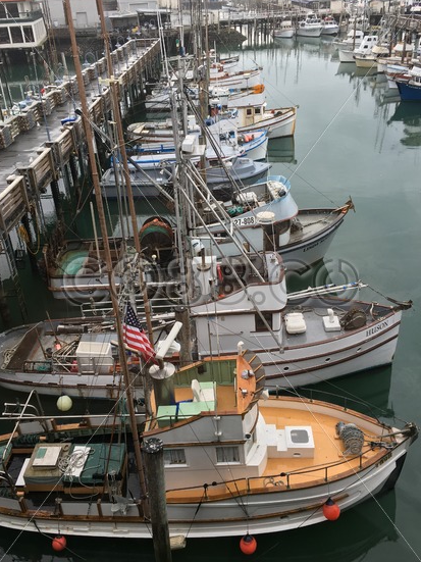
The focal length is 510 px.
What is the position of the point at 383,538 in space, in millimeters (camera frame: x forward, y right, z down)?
(12886, 4351, 6449)

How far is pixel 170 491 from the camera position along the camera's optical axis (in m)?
12.3

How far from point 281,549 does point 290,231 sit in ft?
46.5

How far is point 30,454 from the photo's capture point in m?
13.8

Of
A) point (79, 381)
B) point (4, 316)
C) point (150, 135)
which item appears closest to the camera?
point (79, 381)

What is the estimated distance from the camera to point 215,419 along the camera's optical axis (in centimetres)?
1147

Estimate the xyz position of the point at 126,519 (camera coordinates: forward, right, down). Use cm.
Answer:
(1209, -197, 562)

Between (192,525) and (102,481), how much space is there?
7.88 ft

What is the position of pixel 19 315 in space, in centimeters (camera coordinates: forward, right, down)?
(2198, -817, 149)

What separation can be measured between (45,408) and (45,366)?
1.43 metres

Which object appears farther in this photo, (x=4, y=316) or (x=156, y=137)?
(x=156, y=137)

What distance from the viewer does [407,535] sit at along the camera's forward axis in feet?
42.1

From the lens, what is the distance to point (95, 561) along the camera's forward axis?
40.9 ft

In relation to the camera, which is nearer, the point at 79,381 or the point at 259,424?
the point at 259,424

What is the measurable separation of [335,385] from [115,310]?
33.0 ft

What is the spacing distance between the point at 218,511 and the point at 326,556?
118 inches

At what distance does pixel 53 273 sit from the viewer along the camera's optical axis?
21978 millimetres

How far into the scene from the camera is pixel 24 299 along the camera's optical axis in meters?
23.2

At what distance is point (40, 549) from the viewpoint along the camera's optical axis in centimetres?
1280

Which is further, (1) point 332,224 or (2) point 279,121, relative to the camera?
(2) point 279,121

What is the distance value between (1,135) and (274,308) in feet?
64.9

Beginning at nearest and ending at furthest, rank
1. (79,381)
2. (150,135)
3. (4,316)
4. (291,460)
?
(291,460)
(79,381)
(4,316)
(150,135)

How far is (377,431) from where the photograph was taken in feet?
44.5
